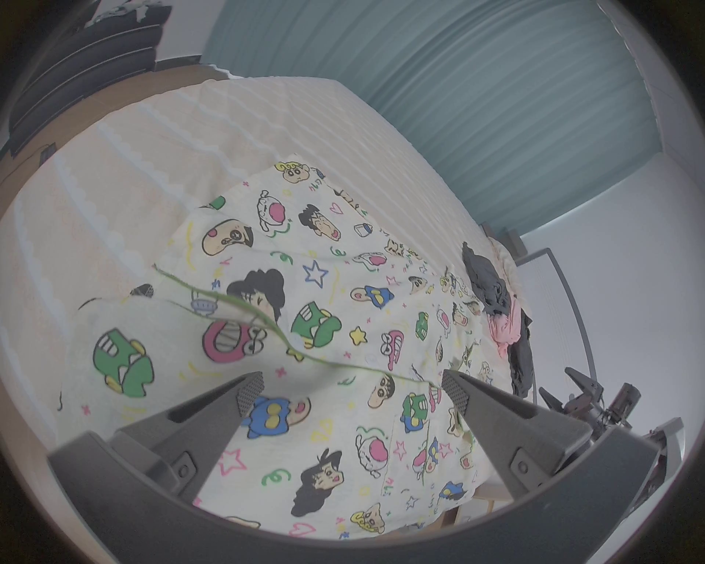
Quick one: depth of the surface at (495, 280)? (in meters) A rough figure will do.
Looks like 0.52 m.
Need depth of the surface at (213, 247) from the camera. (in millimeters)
Somewhere near 141 mm.
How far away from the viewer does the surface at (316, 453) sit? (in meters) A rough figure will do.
0.13 m or so.
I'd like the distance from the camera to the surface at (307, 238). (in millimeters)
That's 214 mm.
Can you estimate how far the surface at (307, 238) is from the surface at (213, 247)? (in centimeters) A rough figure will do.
roughly 10 cm
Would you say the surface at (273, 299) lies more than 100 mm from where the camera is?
Yes.
